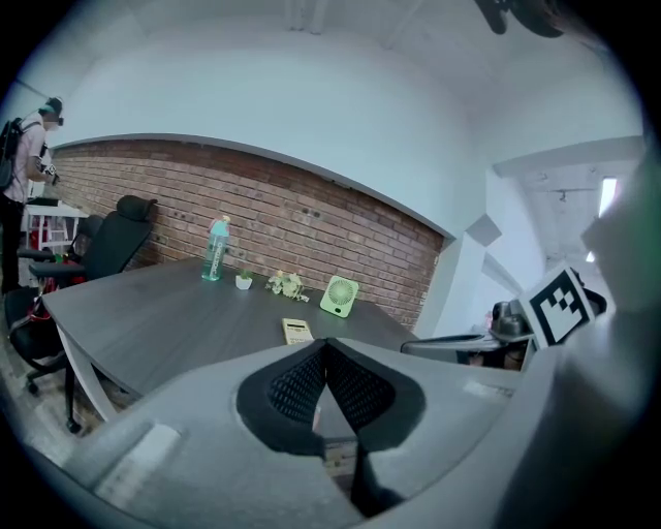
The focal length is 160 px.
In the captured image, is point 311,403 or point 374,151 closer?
point 311,403

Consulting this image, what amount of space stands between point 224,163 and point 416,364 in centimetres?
117.7

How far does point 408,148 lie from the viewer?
845mm

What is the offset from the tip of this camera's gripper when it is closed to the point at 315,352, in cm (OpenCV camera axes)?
(-1.7, 0.4, -1.8)

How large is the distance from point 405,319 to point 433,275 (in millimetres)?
449

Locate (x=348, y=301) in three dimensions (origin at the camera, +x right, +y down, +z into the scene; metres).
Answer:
(0.083, 0.168, 0.674)

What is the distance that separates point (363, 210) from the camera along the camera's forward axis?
981mm

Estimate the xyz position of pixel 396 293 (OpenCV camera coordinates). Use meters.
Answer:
(0.504, 0.234, 1.122)

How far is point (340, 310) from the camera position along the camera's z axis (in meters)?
0.667

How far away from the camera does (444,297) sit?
1.045 meters

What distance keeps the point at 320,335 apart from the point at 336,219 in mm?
702

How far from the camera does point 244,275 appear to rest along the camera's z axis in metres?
0.610

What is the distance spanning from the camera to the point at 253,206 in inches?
32.80

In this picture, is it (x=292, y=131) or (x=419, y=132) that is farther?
(x=419, y=132)

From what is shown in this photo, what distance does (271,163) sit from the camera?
0.817 m

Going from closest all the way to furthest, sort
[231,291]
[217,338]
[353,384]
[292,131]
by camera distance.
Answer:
[353,384], [217,338], [231,291], [292,131]

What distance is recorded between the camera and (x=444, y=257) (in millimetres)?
1126

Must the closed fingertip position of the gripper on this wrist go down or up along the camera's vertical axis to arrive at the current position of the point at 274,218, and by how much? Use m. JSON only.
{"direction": "up", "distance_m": 0.317}

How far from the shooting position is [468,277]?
1051 millimetres

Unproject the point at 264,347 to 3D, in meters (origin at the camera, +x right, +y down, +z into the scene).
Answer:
(-0.154, 0.200, 0.327)

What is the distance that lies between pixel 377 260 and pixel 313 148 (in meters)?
0.805

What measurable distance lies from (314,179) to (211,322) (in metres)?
0.898

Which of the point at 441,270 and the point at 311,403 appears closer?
the point at 311,403

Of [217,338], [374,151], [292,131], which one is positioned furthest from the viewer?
[374,151]

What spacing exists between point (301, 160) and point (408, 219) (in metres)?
0.838

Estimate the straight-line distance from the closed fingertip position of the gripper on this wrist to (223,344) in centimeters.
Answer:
32.2

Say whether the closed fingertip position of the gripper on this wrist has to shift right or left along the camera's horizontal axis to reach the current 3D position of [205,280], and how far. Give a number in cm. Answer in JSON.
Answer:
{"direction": "left", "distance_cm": 52.2}
